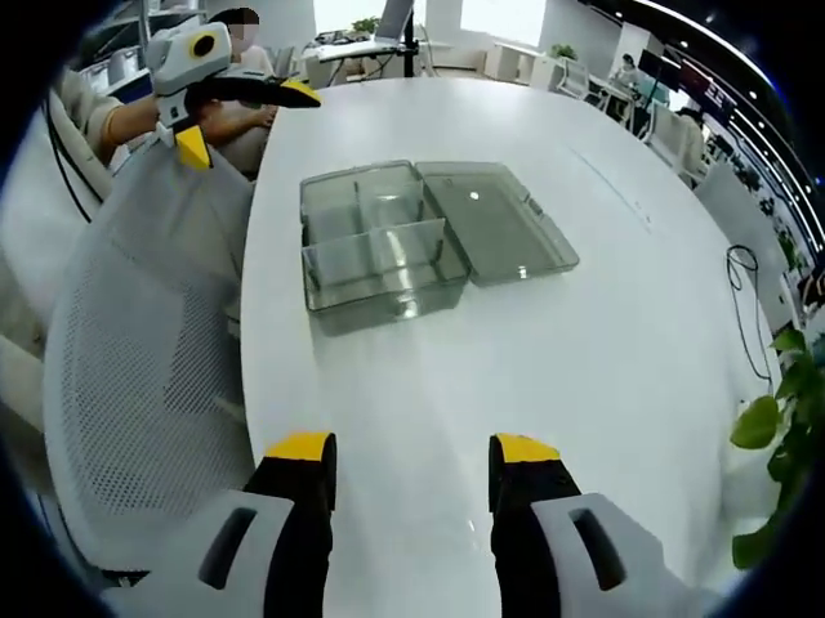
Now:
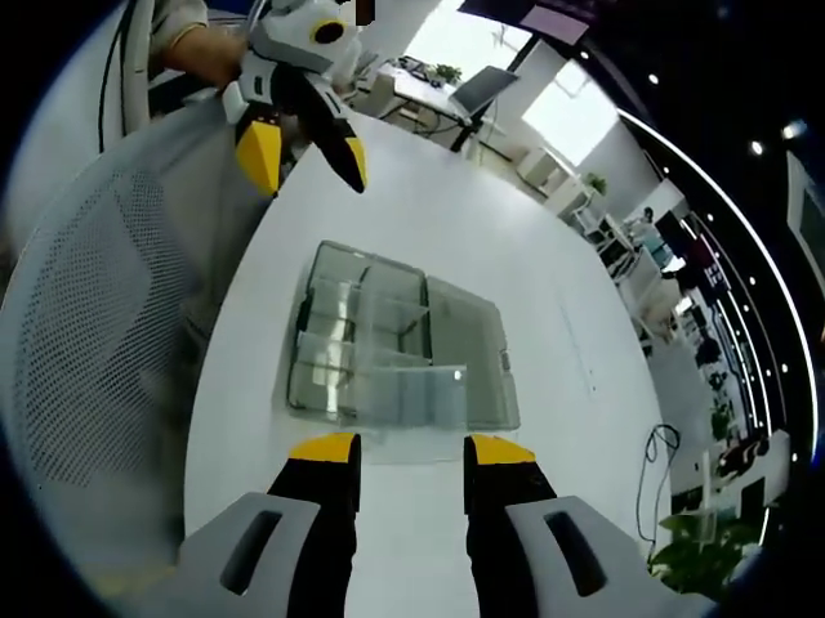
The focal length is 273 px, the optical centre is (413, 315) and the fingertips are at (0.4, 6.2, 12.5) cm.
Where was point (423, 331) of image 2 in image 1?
[432, 206]
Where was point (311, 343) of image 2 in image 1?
[317, 251]
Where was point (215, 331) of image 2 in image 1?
[243, 301]
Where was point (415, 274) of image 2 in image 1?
[402, 166]
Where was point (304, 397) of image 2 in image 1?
[326, 298]
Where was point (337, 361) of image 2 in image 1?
[348, 257]
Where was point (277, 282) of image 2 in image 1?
[284, 235]
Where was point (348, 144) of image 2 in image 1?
[287, 86]
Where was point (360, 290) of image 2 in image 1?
[357, 201]
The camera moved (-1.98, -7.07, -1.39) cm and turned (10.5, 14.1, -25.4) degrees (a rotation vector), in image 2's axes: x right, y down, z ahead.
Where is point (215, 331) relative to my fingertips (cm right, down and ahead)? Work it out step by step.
In image 1: (243, 301)
Lens distortion: too large to triangulate
Estimated depth ≈ 19.9 cm
Right of the camera ≈ -17.8 cm
Down from the camera ≈ 1.5 cm
From the fingertips = (right, down, depth) − fingertips = (-17.8, 1.5, 19.9) − (0.4, 6.2, 12.5) = (-18.2, -4.7, 7.4) cm
Between the fingers? no
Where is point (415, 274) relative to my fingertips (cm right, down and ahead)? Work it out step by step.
In image 1: (402, 166)
Lens distortion: too large to triangulate
Estimated depth ≈ 29.2 cm
Right of the camera = (x − centre x) × depth / focal length = (415 − 413) × 29.2 / 273 = 0.2 cm
Down from the camera = (y − centre y) × depth / focal length = (274 − 315) × 29.2 / 273 = -4.4 cm
From the fingertips = (right, down, depth) − fingertips = (0.2, -4.4, 29.2) − (0.4, 6.2, 12.5) = (-0.2, -10.6, 16.7) cm
Between the fingers? no
